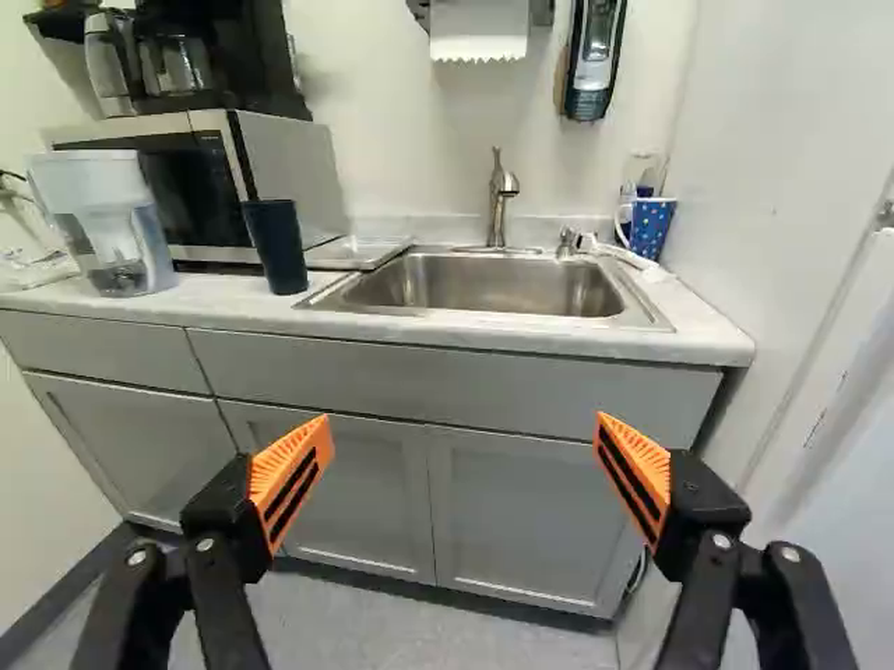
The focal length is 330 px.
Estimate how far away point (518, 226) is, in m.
0.978
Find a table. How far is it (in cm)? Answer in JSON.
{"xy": [225, 314], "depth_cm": 57.7}
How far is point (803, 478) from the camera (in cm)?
36.7
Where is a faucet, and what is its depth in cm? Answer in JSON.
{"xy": [499, 204], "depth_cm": 88.5}
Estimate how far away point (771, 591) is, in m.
0.097
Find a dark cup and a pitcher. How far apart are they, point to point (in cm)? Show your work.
Dark cup: at (278, 246), depth: about 59.7 cm
Pitcher: at (118, 236), depth: about 58.6 cm
Gap across the image: about 29.3 cm
Depth gap = 59.7 - 58.6 = 1.1 cm
Distance = sqrt(gap across the image^2 + depth gap^2) = sqrt(29.3^2 + 1.1^2) = 29.3 cm
